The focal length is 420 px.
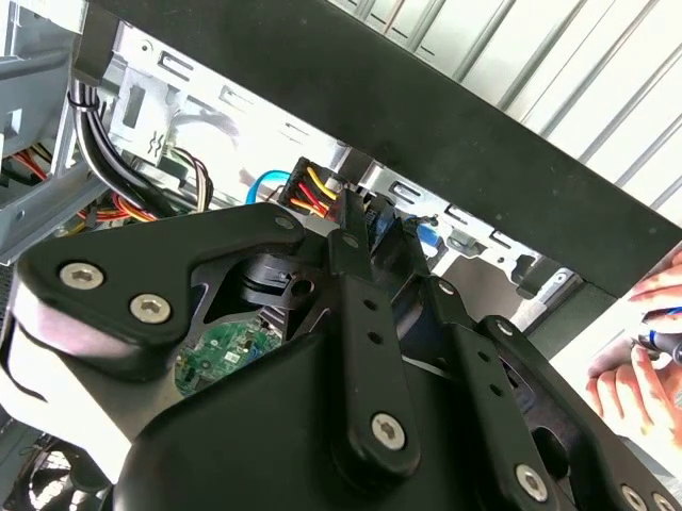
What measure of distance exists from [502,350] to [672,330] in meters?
0.340

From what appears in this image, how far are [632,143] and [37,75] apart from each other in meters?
0.405

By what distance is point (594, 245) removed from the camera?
0.164 meters

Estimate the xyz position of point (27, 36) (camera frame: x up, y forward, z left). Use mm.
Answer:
(116, 223, 167)

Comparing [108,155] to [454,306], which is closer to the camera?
[454,306]

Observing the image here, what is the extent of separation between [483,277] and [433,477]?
0.211m

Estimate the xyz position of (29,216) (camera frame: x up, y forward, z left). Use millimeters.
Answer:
(19, 216, 161)

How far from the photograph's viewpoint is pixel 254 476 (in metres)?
0.056

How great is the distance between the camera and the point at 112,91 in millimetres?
296

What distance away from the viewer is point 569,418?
0.094 m

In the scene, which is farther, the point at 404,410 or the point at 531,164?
the point at 531,164

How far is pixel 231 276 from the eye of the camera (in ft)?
0.353

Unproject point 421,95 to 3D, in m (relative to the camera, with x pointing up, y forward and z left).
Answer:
(0.052, 0.138, -0.027)

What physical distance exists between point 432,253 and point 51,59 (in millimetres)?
254

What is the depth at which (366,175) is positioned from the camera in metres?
0.158

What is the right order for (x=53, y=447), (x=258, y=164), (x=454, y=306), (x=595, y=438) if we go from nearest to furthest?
1. (x=595, y=438)
2. (x=454, y=306)
3. (x=258, y=164)
4. (x=53, y=447)

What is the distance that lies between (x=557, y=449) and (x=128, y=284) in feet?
0.318

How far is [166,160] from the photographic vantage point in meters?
0.325

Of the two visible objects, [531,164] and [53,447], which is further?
[53,447]

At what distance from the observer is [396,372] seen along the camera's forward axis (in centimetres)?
7.6

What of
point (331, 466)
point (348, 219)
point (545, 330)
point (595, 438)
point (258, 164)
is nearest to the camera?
point (331, 466)

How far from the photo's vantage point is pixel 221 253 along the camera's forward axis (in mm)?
91

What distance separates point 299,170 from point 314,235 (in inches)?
2.41
